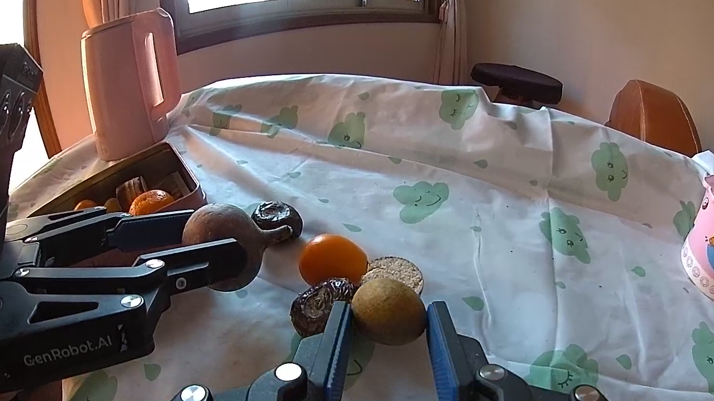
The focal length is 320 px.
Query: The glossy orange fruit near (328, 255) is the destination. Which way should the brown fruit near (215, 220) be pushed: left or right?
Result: right
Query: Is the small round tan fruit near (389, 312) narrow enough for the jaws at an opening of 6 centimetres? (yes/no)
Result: Yes.
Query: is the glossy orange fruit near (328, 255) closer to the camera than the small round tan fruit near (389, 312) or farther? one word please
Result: farther
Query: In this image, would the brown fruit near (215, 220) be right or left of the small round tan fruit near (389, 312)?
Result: left
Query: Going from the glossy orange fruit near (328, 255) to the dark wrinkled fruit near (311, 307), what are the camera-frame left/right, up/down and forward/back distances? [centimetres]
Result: left 0.5, down 2.4, back 2.6
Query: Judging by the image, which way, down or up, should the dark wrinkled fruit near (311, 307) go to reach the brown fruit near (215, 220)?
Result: up
